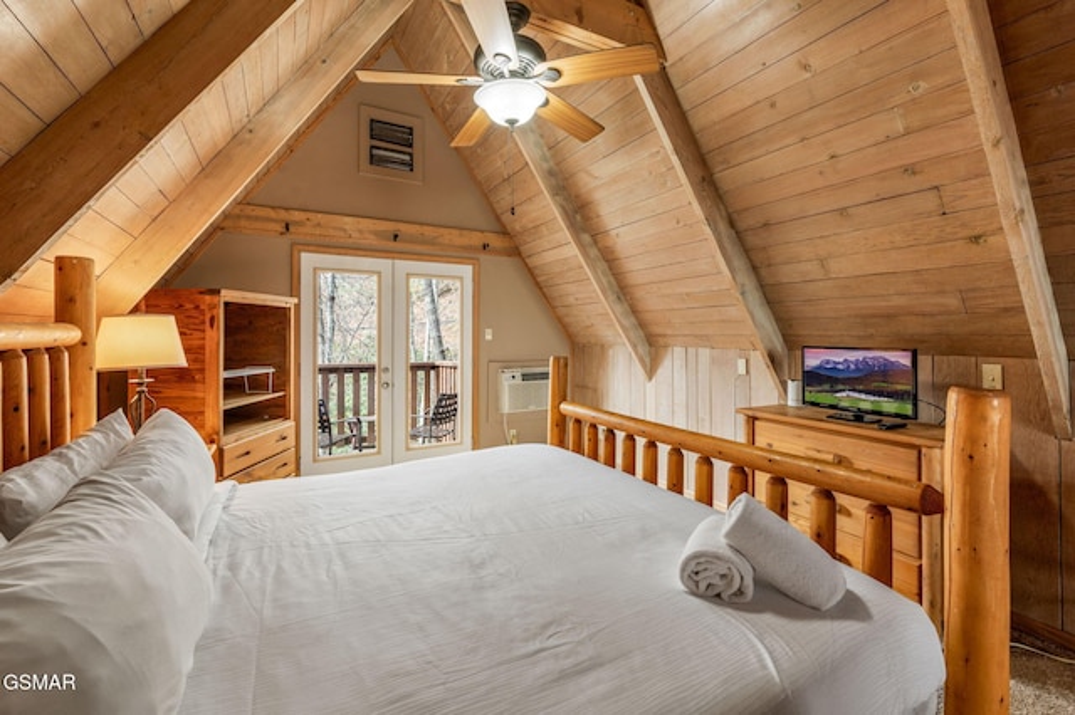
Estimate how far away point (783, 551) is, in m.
1.121
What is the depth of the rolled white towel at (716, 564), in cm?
111.3
